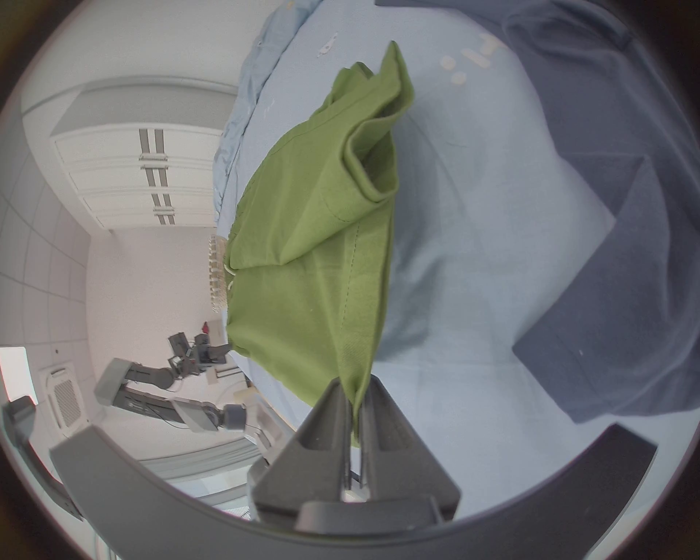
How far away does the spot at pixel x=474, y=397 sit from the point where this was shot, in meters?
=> It's 0.080 meters away.
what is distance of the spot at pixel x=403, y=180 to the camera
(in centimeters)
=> 10.7 centimeters.
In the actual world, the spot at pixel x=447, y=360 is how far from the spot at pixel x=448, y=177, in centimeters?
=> I'd say 10.0 centimeters.
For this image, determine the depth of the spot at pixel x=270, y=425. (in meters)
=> It's roughly 0.365 meters from the lens.
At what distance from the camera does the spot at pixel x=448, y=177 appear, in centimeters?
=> Its depth is about 8.6 centimeters.
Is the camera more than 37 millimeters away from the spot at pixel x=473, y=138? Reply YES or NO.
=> YES.
